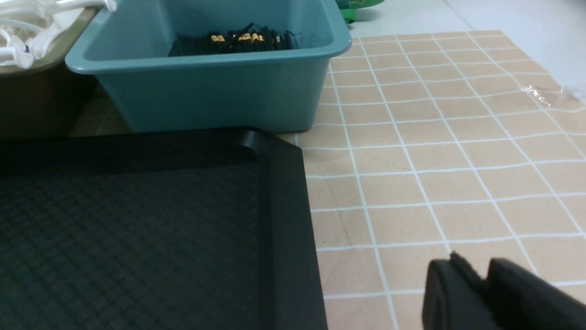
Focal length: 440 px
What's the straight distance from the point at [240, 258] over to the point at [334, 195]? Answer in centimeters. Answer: Approximately 8.6 cm.
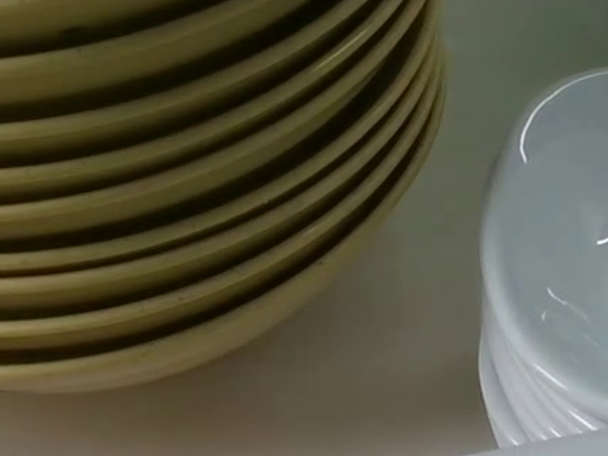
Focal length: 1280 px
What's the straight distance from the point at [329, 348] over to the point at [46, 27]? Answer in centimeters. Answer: Approximately 18.7 cm.
